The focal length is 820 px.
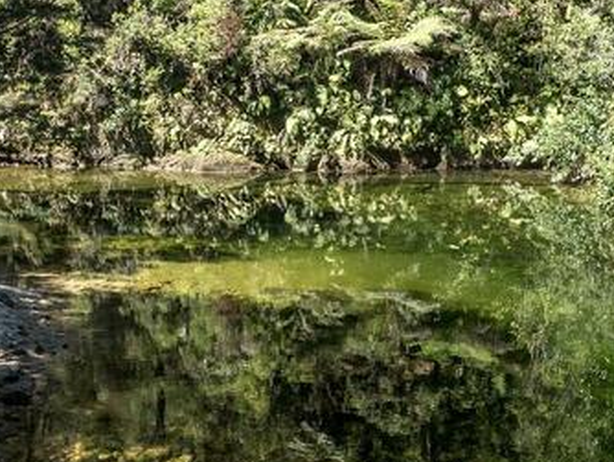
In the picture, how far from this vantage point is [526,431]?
822 centimetres

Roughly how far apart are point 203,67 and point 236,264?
14.3m

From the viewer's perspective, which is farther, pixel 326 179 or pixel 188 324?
pixel 326 179

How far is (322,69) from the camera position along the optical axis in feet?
90.2

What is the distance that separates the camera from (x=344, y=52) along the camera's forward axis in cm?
2640

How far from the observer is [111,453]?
24.0 feet

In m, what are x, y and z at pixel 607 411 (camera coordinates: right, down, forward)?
(3.15, 1.91, 8.73)

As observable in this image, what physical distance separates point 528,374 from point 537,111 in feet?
62.3

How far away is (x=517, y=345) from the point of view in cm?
1097

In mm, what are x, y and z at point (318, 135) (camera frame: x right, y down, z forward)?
(339, -3046, 27194)

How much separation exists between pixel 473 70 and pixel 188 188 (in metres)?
9.92

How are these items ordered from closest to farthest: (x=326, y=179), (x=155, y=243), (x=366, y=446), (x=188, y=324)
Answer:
(x=366, y=446)
(x=188, y=324)
(x=155, y=243)
(x=326, y=179)

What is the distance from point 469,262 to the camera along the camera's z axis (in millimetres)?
15535

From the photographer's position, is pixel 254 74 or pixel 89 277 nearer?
pixel 89 277

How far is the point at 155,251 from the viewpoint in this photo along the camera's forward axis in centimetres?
1652

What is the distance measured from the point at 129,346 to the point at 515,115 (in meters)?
19.8

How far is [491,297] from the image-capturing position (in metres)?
13.2

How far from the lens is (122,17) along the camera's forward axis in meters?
29.1

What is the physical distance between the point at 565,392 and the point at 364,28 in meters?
19.0

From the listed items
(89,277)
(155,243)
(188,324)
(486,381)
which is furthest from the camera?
(155,243)

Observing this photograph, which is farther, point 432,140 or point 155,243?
point 432,140

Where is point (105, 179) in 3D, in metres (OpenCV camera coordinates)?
(-6.57, -1.63, 26.59)

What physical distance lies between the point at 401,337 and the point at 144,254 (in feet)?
21.8
